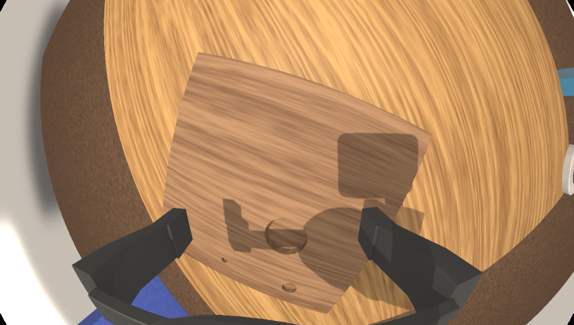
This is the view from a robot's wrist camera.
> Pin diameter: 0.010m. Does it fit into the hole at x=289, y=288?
yes
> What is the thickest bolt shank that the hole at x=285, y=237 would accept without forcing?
about 0.039m
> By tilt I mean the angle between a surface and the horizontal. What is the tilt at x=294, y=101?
about 0°
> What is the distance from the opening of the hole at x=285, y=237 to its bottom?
about 0.010m
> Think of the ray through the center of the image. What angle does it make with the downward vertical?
about 14°
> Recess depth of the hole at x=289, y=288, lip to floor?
about 0.006m
